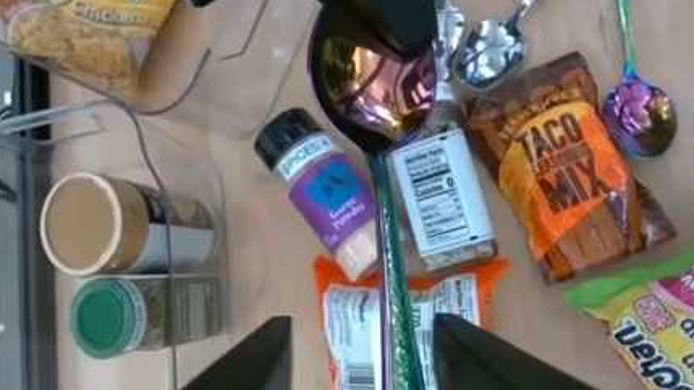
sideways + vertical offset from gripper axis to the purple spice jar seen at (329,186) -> right 0.2 centimeters, down 2.2 centimeters
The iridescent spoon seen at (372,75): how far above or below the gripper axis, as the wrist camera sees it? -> up 4.9 centimeters
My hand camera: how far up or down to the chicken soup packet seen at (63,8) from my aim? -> up 8.3 centimeters
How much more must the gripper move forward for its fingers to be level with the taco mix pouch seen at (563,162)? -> 19.1 centimeters
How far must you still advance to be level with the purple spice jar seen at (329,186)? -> 21.0 centimeters
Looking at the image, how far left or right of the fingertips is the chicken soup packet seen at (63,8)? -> left 17.8 centimeters
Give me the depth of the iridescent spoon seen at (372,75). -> 13.9 centimeters
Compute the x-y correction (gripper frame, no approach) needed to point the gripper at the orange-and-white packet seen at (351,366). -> right 1.5 centimeters, down 12.3 centimeters
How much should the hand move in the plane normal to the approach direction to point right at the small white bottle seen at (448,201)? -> right 6.7 centimeters, down 2.4 centimeters
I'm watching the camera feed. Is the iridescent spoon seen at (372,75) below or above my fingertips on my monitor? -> above
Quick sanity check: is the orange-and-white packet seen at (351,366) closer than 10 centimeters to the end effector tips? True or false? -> false
